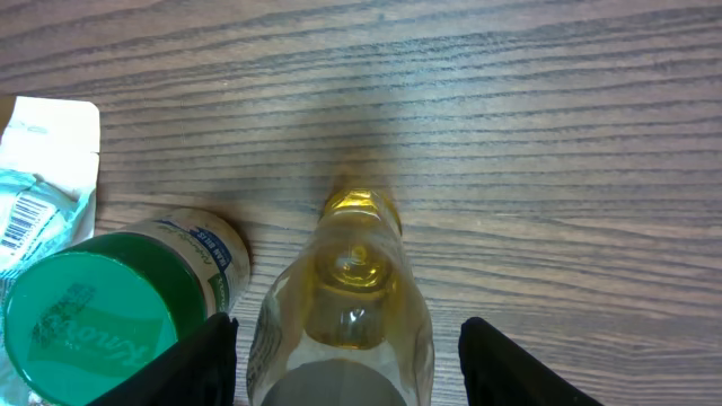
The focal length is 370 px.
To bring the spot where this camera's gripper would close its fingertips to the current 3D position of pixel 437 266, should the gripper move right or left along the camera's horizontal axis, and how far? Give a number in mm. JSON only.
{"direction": "right", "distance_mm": 45}

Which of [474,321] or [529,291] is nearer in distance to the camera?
[474,321]

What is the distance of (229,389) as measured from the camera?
0.090 metres

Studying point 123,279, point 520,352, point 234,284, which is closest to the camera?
point 520,352

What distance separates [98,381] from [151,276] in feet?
0.151

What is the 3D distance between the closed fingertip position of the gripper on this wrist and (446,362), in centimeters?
14.7

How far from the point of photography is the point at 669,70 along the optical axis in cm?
18.7

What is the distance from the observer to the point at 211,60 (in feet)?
0.637

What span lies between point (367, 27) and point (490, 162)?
97 mm

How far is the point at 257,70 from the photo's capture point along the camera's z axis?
194mm

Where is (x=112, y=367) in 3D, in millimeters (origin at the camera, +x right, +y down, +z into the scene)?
(-91, 61, 134)

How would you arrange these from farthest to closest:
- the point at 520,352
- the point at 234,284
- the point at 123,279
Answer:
the point at 234,284, the point at 123,279, the point at 520,352

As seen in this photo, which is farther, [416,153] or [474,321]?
[416,153]

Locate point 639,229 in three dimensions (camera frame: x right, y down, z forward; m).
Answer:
(0.156, 0.016, 0.200)

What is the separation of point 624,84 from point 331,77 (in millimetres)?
153

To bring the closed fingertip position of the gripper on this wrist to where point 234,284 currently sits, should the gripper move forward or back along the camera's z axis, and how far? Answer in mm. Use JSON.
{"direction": "forward", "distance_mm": 85}

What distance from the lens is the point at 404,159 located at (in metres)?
0.199

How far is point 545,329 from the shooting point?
212mm

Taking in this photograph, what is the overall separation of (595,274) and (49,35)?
0.328 meters

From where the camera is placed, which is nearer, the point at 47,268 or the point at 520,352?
the point at 520,352

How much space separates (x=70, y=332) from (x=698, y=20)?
1.026 feet

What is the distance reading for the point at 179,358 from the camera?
0.069 meters

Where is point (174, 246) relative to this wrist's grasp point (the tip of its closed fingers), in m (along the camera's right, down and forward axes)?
(-0.076, -0.016, 0.056)

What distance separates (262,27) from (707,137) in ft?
0.792

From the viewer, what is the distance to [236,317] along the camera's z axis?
218 millimetres

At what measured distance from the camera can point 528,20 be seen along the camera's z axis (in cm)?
18.5

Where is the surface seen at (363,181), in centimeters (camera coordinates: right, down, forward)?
(0.3, -1.1, 20.2)
